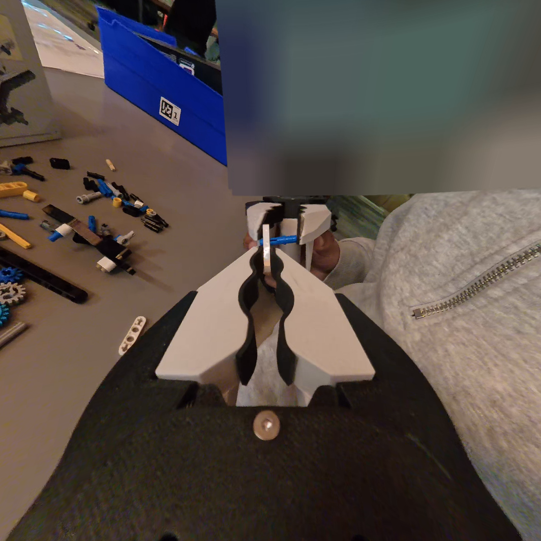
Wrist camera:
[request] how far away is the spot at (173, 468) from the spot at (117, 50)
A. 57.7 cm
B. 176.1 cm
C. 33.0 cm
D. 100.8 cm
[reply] A
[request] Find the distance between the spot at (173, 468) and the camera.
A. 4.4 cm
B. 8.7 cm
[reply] A
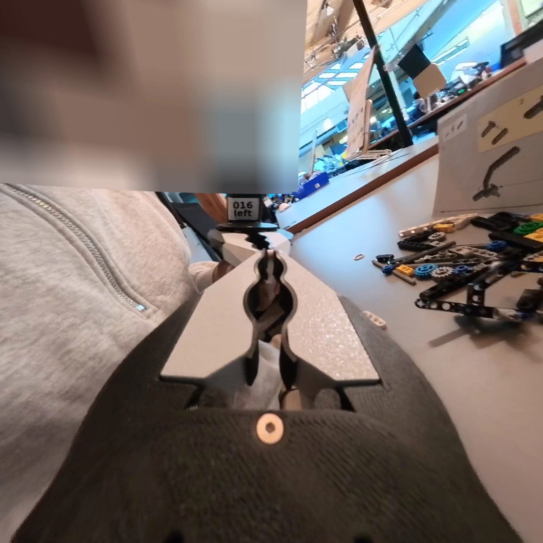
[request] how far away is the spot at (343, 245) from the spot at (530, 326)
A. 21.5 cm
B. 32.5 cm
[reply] B
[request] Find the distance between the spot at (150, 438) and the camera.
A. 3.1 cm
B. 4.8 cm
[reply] B
